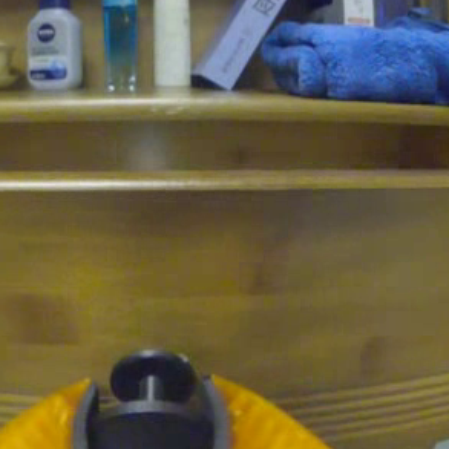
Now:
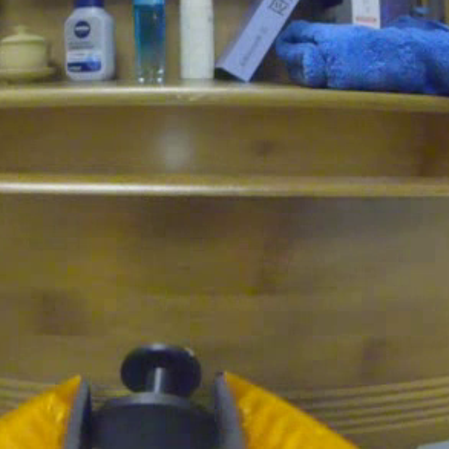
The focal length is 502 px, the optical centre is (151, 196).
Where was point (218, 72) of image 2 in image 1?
[195, 80]
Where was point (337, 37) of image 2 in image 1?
[339, 39]
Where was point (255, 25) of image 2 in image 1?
[237, 27]
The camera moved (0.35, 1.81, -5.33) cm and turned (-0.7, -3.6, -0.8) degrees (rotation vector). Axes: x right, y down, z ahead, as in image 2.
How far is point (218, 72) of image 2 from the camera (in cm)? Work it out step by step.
Match in image 1: (195, 80)
Lens distortion: too large to triangulate
Estimated depth ≈ 61.0 cm
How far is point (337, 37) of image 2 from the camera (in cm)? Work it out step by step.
Match in image 1: (339, 39)
Lens distortion: too large to triangulate
Estimated depth ≈ 34.1 cm
